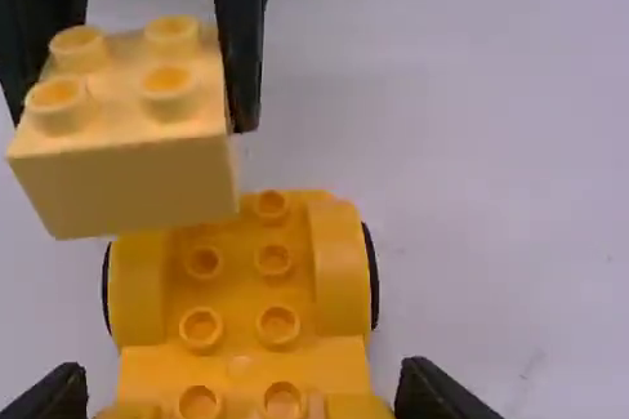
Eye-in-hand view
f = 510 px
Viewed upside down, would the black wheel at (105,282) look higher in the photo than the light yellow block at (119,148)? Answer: yes
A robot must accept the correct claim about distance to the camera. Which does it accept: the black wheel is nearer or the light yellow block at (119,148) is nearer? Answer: the light yellow block is nearer
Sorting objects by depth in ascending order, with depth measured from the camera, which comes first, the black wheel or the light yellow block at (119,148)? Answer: the light yellow block
